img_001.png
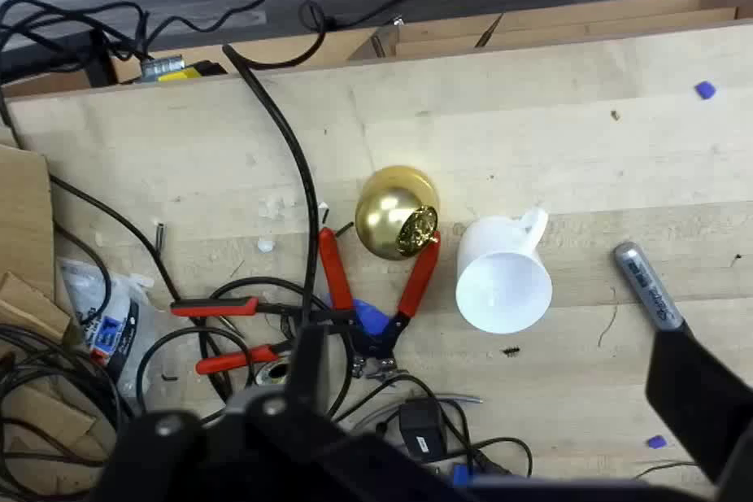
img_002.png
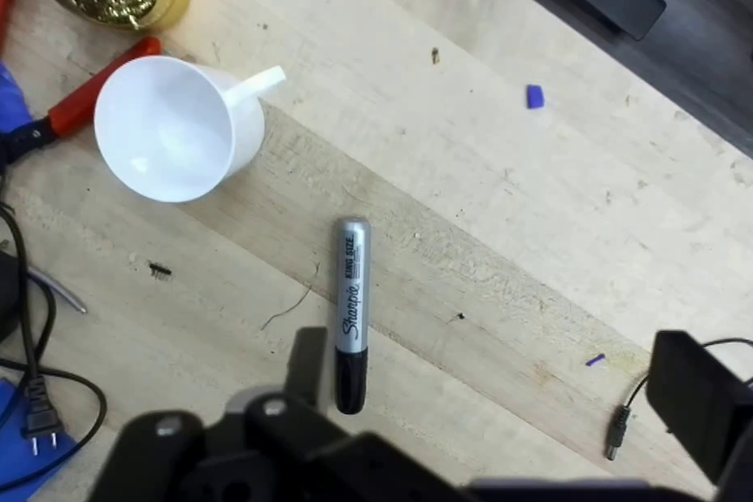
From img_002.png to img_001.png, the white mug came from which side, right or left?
Left
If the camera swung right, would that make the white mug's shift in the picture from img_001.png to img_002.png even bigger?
Yes
